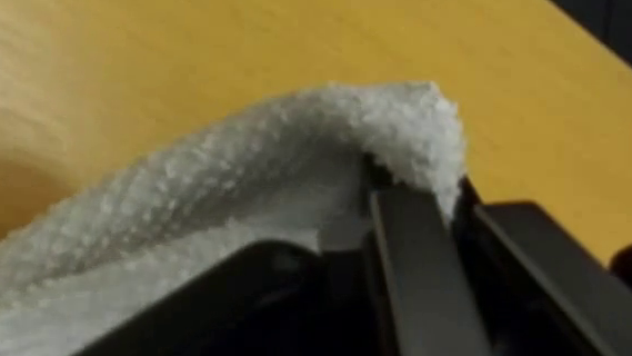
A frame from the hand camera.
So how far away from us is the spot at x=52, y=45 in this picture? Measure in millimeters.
The spot at x=52, y=45 sits 236 millimeters from the camera.
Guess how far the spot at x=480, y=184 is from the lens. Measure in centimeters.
Seen from the camera, the spot at x=480, y=184 lies at a depth of 37.8 centimeters.
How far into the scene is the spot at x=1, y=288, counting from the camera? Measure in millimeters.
Relative to the camera, the spot at x=1, y=288 sits at a depth of 185 millimeters.
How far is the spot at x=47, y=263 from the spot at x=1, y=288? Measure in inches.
In the real scene, the spot at x=47, y=263 and the spot at x=1, y=288 are separated by 0.6 inches, point to point.
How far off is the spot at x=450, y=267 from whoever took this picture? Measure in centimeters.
The distance between the lens and the spot at x=450, y=267 is 11.4 centimeters.
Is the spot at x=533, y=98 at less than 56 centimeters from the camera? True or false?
true
